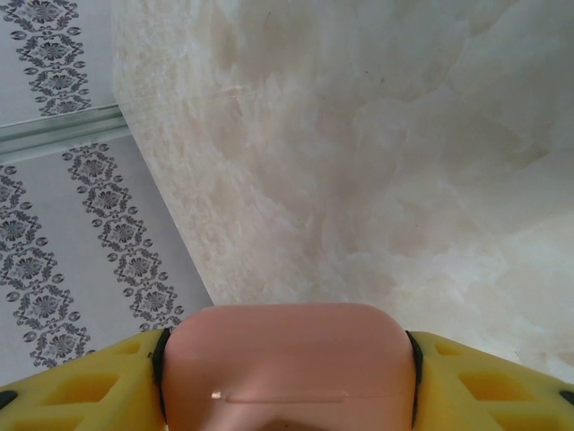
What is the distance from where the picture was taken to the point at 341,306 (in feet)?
0.28

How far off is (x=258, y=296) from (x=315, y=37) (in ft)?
0.85

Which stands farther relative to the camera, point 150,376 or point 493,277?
point 493,277

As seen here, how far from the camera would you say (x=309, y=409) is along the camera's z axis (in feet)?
0.24

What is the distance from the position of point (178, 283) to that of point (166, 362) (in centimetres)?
52.6

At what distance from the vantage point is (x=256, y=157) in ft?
0.85

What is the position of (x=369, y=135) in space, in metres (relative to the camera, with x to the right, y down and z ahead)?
(0.038, -0.039, 0.165)

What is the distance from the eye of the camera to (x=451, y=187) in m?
0.14

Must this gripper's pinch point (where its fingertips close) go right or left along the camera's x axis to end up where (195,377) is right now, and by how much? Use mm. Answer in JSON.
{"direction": "left", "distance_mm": 20}

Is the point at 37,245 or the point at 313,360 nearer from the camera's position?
the point at 313,360

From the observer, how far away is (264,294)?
0.35m

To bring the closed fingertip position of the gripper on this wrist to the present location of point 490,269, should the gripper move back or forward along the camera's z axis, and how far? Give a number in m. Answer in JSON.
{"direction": "forward", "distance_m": 0.047}

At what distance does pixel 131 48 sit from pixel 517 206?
0.43 m

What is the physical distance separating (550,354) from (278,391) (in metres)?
0.12

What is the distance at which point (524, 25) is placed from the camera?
0.10 metres

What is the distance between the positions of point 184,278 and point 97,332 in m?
0.14

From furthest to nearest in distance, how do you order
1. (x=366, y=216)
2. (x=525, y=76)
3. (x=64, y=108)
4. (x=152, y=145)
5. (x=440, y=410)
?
(x=64, y=108)
(x=152, y=145)
(x=366, y=216)
(x=525, y=76)
(x=440, y=410)

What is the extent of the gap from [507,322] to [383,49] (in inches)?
4.80

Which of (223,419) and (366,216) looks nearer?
(223,419)

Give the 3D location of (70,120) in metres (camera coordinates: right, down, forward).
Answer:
(-0.341, -0.155, 0.550)

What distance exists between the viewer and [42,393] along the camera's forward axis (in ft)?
0.22

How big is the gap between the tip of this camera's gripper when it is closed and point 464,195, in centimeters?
9.3

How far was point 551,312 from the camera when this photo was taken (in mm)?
126

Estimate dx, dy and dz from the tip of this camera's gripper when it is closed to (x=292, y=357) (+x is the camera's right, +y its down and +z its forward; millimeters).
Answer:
(1, -7, -21)

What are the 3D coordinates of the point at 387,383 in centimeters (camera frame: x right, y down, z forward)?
(2.0, 3.4, 7.2)

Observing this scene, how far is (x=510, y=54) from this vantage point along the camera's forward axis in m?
0.11

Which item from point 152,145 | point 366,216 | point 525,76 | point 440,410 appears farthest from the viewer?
point 152,145
